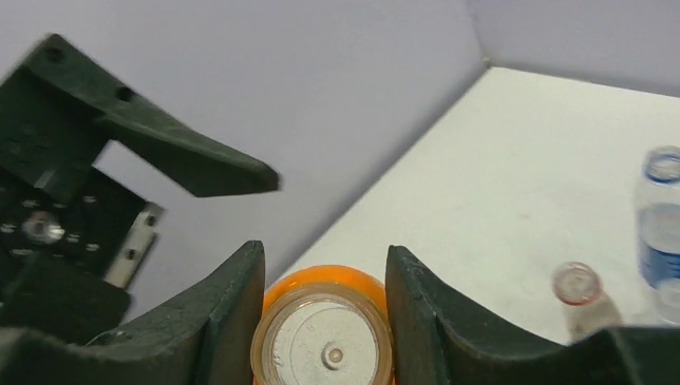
The distance from the camera to the spot at pixel 453,162 comes out to 80.9 cm.
The distance from the camera to the spot at pixel 250,306 comes out to 11.9 cm.
The distance from the camera to the spot at pixel 380,214 comes out to 80.8 cm.
The distance from the camera to the spot at pixel 229,372 comes out to 9.7 cm.
The distance from the camera to the spot at pixel 39,150 comes out to 19.8 cm.
The distance from the camera to the spot at pixel 319,113 comes out to 76.8 cm.
The Euclidean distance from the spot at pixel 39,150 to the spot at pixel 453,162 measures 69.6 cm.
The spot at pixel 564,133 sits 73.2 cm from the camera.
